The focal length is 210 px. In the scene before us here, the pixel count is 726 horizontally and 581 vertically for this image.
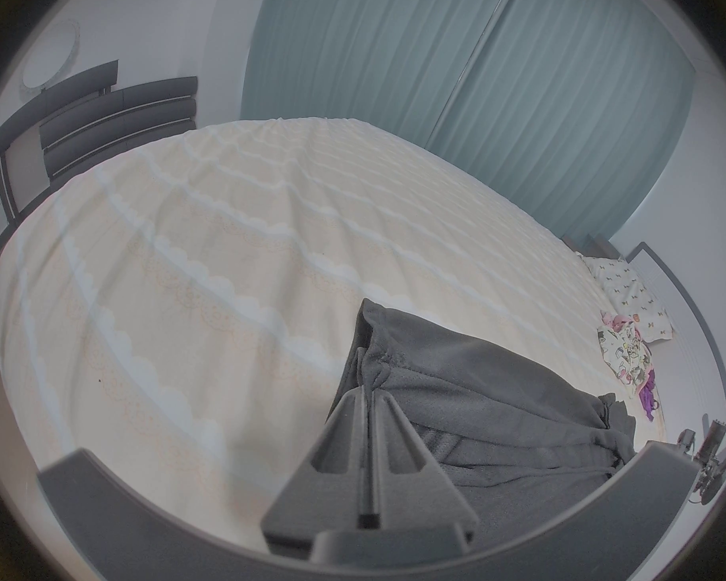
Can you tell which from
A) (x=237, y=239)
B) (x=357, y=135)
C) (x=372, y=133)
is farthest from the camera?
(x=372, y=133)

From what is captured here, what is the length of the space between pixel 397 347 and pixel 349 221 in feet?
0.522

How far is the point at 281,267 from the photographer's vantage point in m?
0.158

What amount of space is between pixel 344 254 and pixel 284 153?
25.6 centimetres

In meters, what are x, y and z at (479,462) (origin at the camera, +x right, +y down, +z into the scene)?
(0.081, 0.121, 0.106)

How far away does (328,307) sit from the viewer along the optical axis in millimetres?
152

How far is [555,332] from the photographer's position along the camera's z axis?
0.829 ft

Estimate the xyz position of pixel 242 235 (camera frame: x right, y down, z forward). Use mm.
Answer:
(-106, -48, 163)

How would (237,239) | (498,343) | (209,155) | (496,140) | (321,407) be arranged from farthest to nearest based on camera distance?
(496,140) → (209,155) → (498,343) → (237,239) → (321,407)

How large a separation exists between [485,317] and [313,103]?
1.831 m

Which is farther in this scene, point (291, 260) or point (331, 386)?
point (291, 260)

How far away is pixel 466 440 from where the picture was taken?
0.377ft

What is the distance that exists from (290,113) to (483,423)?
6.681 ft

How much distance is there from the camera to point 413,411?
0.116 m

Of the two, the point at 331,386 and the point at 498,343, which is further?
the point at 498,343

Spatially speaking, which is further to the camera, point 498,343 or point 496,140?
point 496,140

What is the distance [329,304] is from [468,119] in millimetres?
1539

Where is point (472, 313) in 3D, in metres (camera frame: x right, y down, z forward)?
(0.118, 0.026, 0.206)

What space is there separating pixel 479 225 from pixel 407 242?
273 mm

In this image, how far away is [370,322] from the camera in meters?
0.149

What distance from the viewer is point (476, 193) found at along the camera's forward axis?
636mm

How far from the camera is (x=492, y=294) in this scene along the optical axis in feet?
0.809

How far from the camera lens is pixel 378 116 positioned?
1154 millimetres
